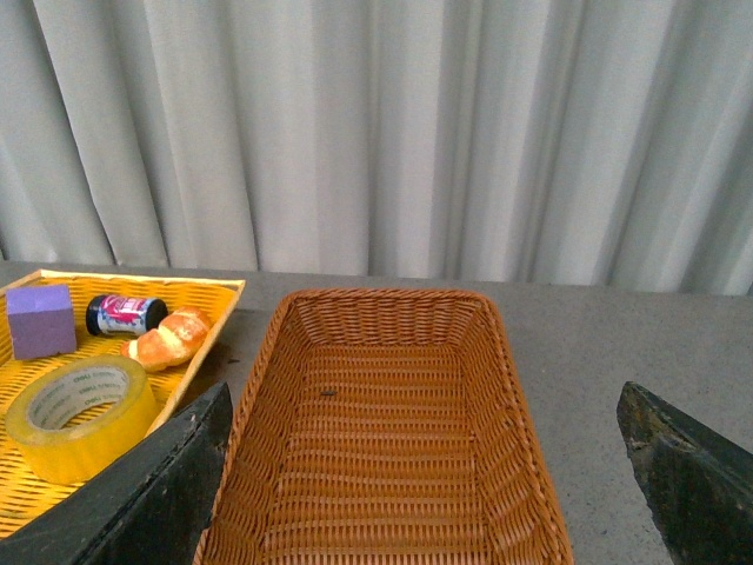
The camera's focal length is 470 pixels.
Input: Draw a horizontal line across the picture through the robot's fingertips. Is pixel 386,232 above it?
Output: yes
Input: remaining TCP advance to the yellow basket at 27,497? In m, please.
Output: 0.169 meters
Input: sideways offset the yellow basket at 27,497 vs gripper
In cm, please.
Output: left by 29.7 centimeters
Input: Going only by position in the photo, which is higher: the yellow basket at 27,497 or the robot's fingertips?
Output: the robot's fingertips
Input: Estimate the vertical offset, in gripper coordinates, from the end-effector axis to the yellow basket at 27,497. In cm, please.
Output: down by 27.2 centimeters
